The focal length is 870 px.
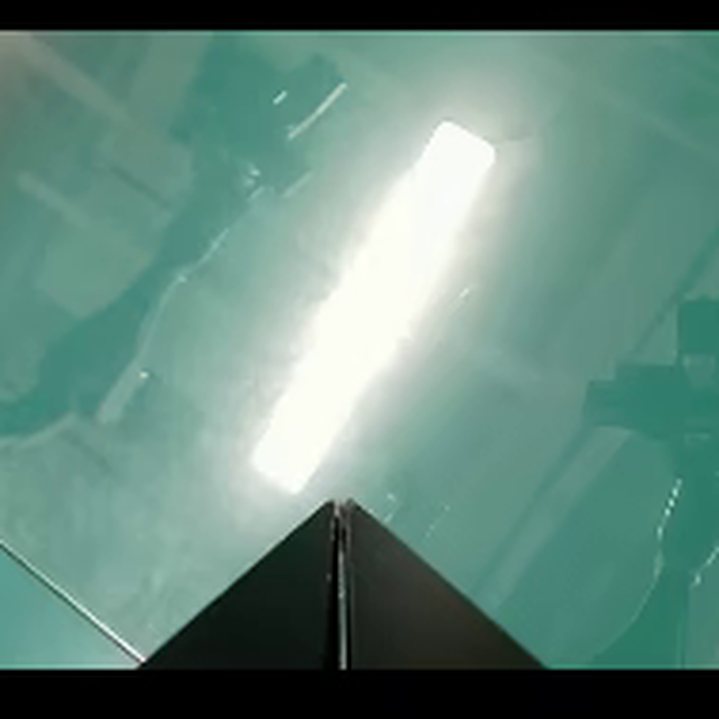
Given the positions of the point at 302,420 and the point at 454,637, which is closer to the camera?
the point at 454,637

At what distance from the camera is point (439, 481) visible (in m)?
0.500

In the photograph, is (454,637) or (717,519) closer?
(454,637)

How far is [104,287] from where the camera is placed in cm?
56.1

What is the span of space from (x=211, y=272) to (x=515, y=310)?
186 mm

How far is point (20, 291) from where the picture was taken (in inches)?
22.94

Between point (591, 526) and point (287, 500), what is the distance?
0.581 feet

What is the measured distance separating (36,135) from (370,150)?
0.232m

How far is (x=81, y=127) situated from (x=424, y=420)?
0.953 feet

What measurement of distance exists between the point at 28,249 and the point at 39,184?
0.144 feet

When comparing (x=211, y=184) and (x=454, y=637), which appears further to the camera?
(x=211, y=184)

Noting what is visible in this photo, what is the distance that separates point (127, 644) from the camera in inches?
22.54

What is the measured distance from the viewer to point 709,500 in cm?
45.7

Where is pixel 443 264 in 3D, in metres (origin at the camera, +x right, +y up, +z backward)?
(0.046, 0.053, -0.492)

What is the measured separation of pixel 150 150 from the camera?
0.545m

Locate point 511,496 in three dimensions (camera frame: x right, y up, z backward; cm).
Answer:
(8.4, -7.6, -48.8)

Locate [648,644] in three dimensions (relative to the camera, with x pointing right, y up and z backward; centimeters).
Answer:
(15.3, -15.2, -47.0)

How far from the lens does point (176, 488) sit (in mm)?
555

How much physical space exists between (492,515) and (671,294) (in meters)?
0.150

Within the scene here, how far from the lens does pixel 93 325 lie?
56.6cm

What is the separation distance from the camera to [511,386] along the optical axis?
0.484 m
